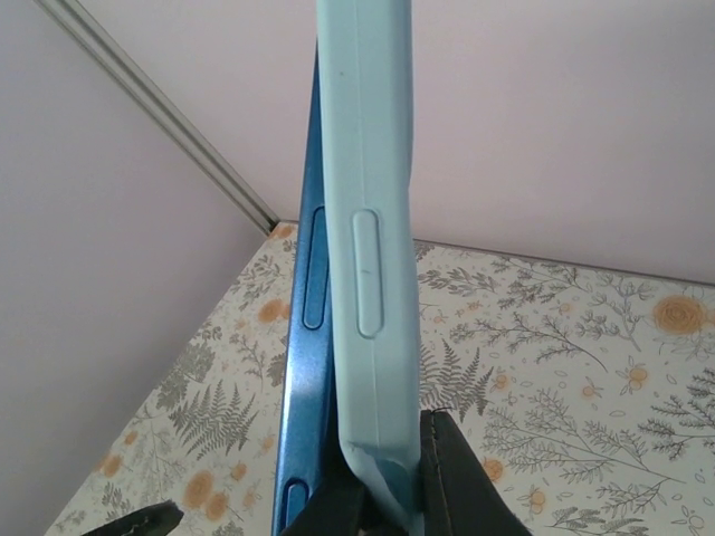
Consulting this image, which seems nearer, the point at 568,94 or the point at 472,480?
the point at 472,480

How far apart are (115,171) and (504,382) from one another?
0.58 metres

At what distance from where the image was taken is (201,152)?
29.49 inches

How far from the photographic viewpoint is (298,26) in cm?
42.5

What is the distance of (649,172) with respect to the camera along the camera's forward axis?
341mm

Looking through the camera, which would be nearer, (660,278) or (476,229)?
(660,278)

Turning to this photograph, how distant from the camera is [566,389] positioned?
40.2 centimetres

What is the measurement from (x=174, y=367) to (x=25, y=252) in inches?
9.42

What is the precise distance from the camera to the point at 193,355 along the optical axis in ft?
2.34

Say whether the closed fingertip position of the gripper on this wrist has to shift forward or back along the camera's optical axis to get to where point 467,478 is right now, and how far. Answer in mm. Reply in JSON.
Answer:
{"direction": "back", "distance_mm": 30}

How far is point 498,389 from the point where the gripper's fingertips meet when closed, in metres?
0.37

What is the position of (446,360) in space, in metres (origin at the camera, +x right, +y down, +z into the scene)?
(0.091, 0.094, 0.484)

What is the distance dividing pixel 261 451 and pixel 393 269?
52.3 cm

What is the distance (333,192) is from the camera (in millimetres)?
67

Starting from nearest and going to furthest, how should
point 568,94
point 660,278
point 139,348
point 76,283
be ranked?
point 568,94
point 660,278
point 76,283
point 139,348

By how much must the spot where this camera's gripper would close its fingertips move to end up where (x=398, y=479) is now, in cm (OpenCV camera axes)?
(-0.3, -0.4, -2.4)

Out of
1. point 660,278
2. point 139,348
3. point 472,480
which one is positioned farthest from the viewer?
point 139,348

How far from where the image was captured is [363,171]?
2.60 inches

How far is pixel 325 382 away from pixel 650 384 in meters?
0.39

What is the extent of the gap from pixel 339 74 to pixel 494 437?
406 mm

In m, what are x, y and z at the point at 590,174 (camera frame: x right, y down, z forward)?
(0.190, -0.076, 0.376)

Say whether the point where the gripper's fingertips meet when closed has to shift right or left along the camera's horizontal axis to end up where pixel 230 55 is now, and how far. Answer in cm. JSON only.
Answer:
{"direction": "left", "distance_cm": 14.4}

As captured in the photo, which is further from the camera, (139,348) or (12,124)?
(139,348)

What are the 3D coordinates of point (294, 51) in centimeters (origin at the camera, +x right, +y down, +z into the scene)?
(-5.9, -20.4, 45.9)

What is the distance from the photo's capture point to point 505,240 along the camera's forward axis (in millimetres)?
523

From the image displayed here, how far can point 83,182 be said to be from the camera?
0.66 metres

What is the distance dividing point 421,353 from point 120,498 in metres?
0.42
